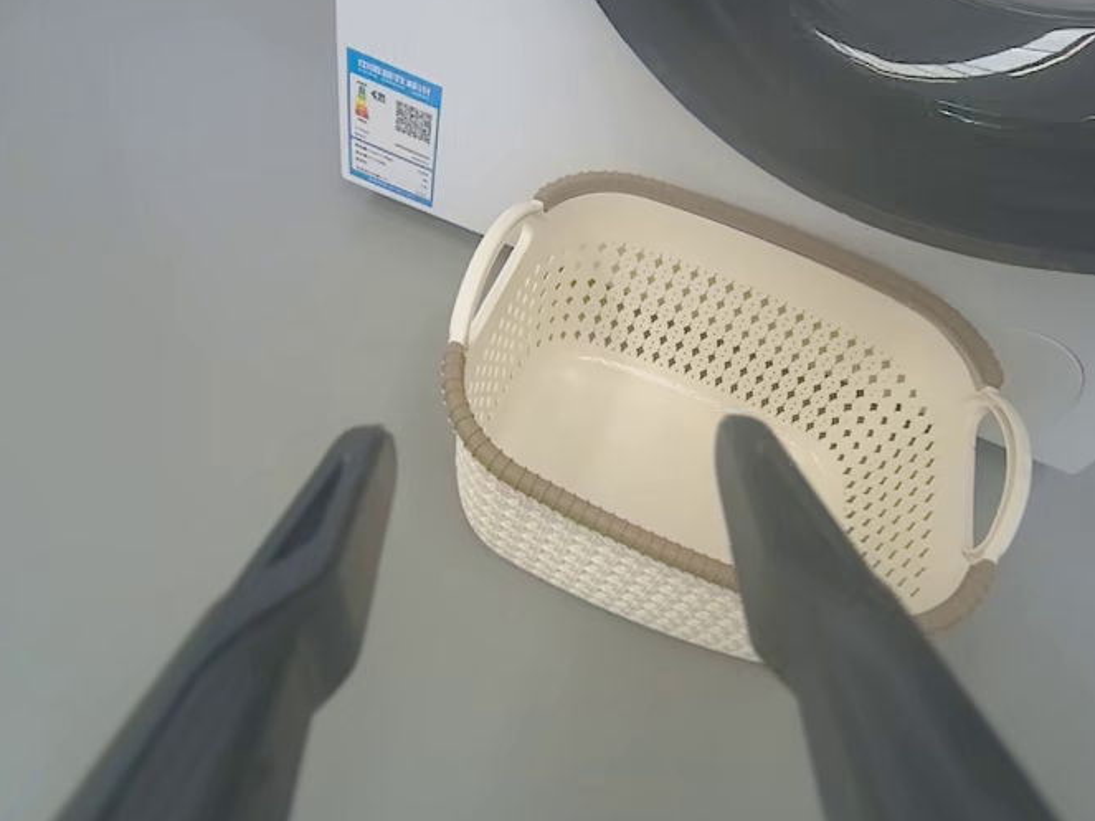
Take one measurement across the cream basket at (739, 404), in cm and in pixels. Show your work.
Real size ~ 23.5 cm
Opposite edges: (650, 627), (807, 236)
Apparent size = sqrt((807 - 650)**2 + (627 - 236)**2) = 421 px
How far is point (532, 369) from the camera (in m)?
0.526
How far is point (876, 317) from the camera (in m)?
0.476
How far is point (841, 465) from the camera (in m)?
0.534
